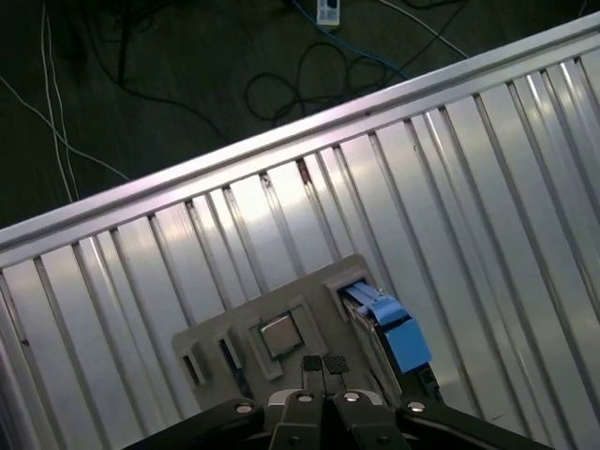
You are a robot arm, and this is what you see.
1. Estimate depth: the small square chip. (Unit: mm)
About 356 mm.
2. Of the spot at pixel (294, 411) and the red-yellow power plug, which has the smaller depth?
I'd need a view that shows the red-yellow power plug, and this one doesn't.
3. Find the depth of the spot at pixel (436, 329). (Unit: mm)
About 381 mm.
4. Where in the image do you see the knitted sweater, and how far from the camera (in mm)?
I don't see the knitted sweater anywhere in the frame.
